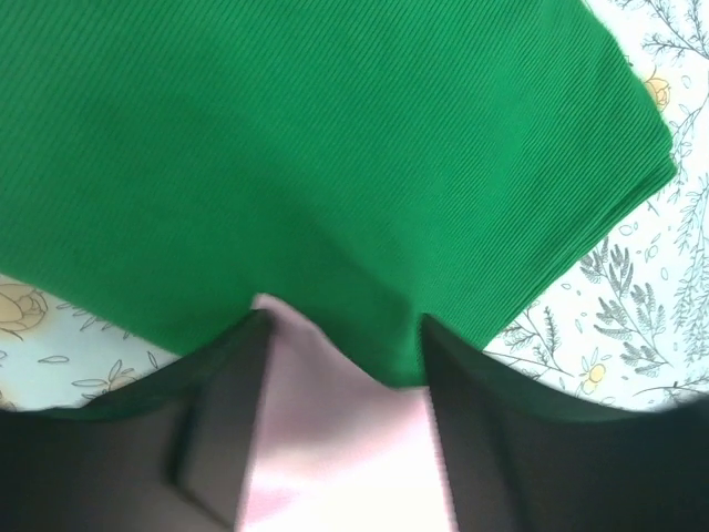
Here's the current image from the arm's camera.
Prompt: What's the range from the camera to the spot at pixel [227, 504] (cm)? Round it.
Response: 10 cm.

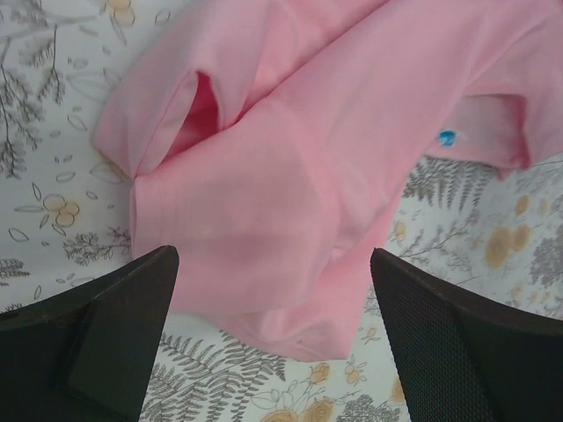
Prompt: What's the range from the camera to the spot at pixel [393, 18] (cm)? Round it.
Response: 22 cm.

